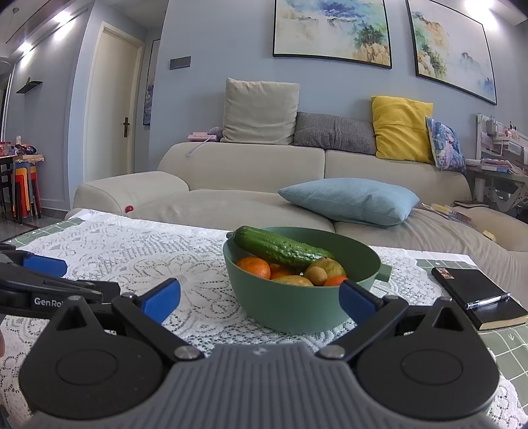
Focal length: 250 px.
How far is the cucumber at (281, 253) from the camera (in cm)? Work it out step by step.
Actual size ≈ 3.7 cm
Edge pixels: (278, 263), (287, 237)
Apparent size = √((287 − 278)² + (263 − 237)²) = 28 px
Depth = focal length × actual size / apparent size = 250 × 3.7 / 28 = 33.0 cm
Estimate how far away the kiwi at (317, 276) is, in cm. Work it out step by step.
Actual size ≈ 2.6 cm
Edge pixels: (308, 267), (324, 282)
Apparent size = √((324 − 308)² + (282 − 267)²) = 22 px
Depth = focal length × actual size / apparent size = 250 × 2.6 / 22 = 29.5 cm
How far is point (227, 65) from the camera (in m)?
1.427
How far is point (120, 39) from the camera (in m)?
2.001
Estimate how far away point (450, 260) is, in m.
0.485
